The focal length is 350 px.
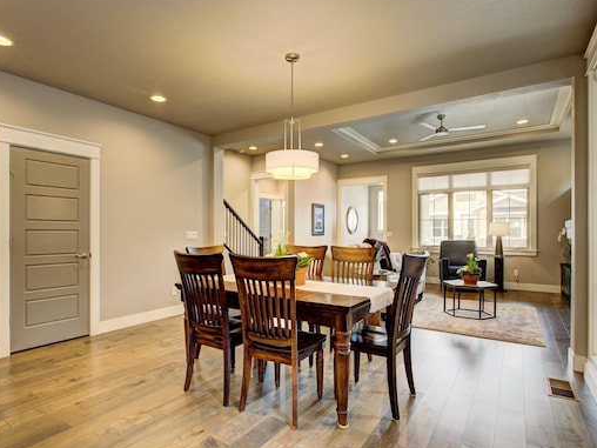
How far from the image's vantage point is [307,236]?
7771 mm

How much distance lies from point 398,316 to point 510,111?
4.60m

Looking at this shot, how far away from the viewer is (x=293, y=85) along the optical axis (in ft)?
12.1

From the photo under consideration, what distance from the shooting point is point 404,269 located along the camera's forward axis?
7.37 ft

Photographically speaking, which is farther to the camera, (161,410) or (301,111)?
(301,111)

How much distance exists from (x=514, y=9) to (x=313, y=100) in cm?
204

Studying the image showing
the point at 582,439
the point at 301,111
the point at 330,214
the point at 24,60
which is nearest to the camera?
the point at 582,439

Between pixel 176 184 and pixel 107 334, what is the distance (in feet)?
7.09

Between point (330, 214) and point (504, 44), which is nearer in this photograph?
point (504, 44)

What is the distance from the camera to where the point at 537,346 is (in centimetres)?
374

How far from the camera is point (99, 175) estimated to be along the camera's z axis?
4.02 meters

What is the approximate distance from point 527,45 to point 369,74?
4.12 ft

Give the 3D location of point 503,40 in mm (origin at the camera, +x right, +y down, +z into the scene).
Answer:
(1611, -1445, 2946)

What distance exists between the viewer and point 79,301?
150 inches

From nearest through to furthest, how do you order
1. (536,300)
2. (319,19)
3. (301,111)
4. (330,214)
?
(319,19)
(301,111)
(536,300)
(330,214)

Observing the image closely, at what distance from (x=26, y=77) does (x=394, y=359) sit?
417 cm

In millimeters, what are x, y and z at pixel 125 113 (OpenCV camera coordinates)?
(-2172, -1378, 4339)

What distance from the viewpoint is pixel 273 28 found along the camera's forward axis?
268cm

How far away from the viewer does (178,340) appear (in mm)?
3765

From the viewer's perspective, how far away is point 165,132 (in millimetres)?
4837

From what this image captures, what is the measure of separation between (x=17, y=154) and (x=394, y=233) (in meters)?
7.12

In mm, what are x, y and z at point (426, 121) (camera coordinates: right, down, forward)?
(2004, -1614, 5794)

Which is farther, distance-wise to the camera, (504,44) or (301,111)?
(301,111)
